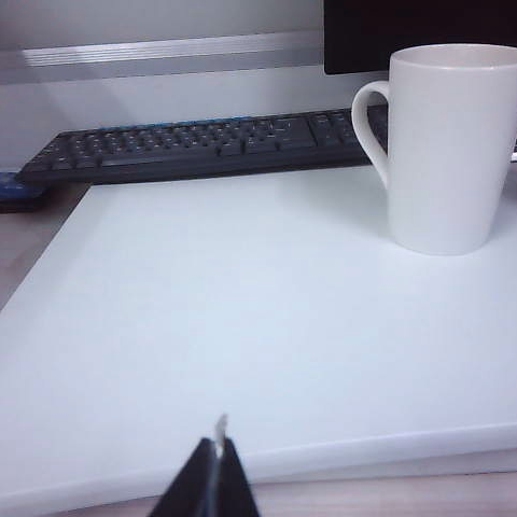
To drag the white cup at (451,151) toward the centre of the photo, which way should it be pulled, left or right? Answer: left
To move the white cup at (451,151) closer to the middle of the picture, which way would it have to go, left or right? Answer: left
